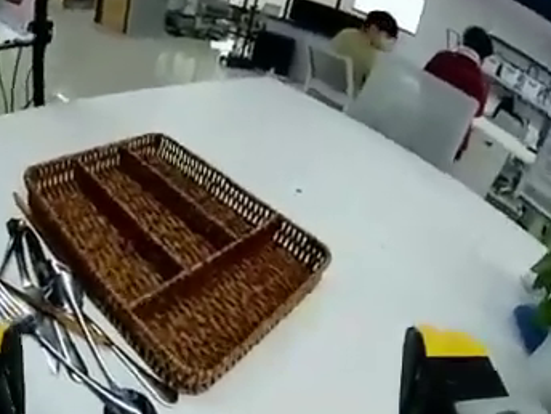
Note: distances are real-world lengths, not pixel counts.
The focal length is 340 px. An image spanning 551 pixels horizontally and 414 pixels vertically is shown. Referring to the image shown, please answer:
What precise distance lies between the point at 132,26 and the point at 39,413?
5.308 metres

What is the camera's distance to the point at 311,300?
16.87 inches

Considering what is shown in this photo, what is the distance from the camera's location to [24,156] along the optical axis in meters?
0.448

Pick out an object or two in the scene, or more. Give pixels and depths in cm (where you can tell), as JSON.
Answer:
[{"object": "wicker cutlery tray", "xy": [175, 254]}, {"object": "white desk", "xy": [382, 288], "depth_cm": 49.1}]

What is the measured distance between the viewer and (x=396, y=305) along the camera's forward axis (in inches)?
18.47

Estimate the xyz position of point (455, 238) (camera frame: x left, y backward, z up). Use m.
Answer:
(-0.417, -0.697, -0.076)

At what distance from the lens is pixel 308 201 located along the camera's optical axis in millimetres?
614

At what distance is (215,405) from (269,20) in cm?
496.0

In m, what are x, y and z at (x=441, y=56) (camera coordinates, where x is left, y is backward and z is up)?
(-1.078, -1.783, 0.882)

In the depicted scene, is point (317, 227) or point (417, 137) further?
point (417, 137)

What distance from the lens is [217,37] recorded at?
5032mm

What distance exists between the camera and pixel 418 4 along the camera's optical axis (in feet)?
7.794

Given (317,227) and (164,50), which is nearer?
(317,227)

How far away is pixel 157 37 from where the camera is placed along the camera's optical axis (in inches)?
181.54

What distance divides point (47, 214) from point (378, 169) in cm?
75.1

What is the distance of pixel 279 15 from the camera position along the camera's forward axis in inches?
189.97

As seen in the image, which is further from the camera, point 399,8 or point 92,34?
point 92,34

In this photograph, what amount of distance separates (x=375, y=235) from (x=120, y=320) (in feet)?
1.487
